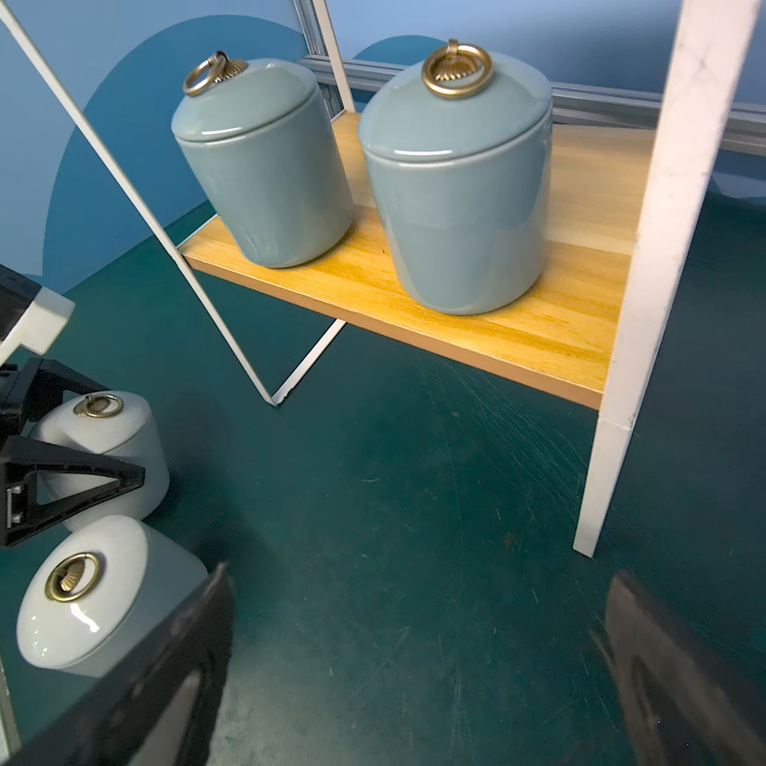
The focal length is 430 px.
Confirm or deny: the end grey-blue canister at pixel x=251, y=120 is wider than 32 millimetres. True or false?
True.
